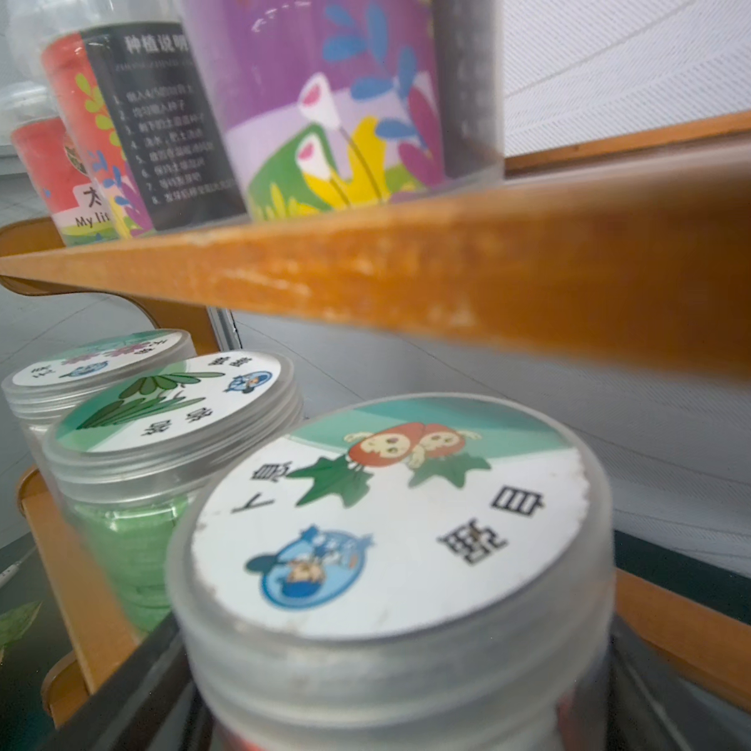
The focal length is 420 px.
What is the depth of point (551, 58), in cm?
30.8
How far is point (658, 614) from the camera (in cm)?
14.2
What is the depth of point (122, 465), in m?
0.122
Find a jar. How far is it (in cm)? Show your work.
Location: (390, 564)
Endpoints: (166, 572), (613, 572)
Size in the image = 613 - 166 = 447 px
Actual size ~ 7.3 cm
Distance from the camera = focal length * actual size / size in the image = 420 * 7.3 / 447 = 6.9 cm
